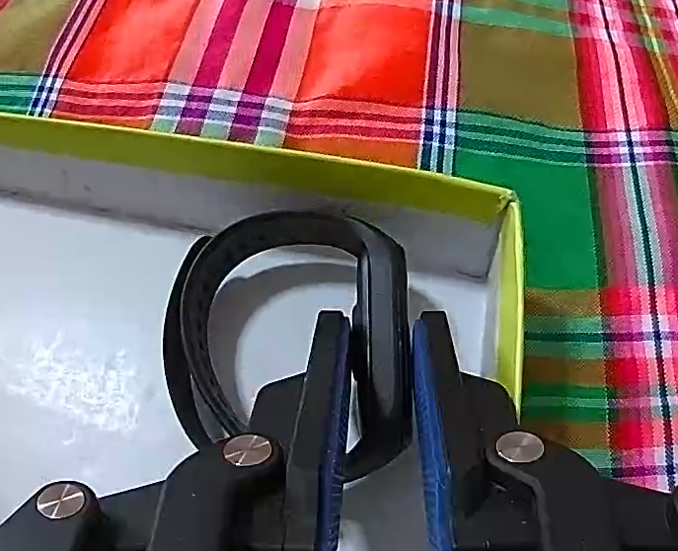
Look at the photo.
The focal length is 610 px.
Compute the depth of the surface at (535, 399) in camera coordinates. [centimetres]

It's 13.9 centimetres away.

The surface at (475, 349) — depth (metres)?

It's about 0.144 metres away.

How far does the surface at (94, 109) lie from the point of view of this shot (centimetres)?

About 18.6 centimetres from the camera.

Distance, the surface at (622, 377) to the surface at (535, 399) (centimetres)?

Looks like 2.4 centimetres.

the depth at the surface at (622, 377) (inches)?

Around 5.5 inches.

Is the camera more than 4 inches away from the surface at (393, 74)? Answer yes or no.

Yes

